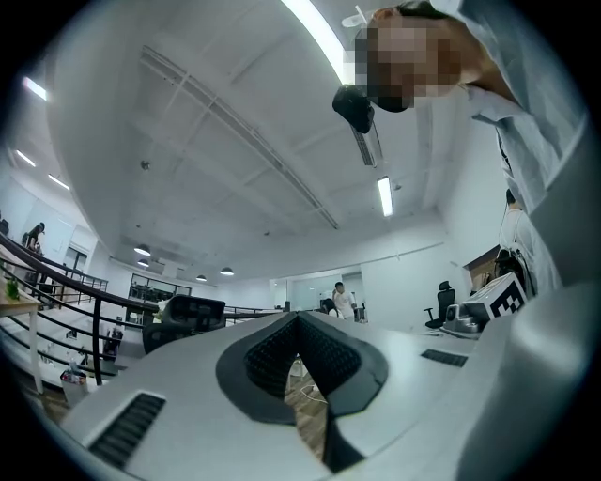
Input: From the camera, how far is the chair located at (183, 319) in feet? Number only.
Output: 1.7
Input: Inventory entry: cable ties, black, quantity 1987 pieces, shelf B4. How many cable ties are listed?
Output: The entry lists 1987 pieces.
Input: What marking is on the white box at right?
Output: A black-and-white square marker pattern
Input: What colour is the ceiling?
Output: White
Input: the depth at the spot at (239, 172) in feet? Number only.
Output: 8.4
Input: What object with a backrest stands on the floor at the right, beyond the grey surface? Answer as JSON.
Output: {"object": "office chair"}
